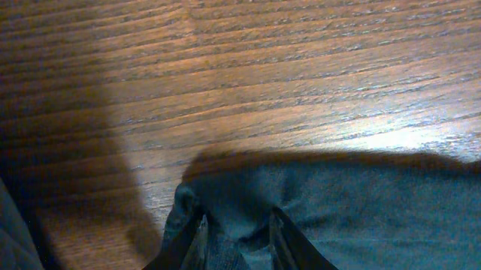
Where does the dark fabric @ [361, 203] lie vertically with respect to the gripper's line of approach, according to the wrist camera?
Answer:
Up by 0.2 centimeters.
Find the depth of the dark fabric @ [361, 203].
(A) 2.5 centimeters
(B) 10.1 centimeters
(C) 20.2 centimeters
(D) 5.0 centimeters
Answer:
(B)
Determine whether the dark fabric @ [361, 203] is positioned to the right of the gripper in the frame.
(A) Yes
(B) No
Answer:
(A)
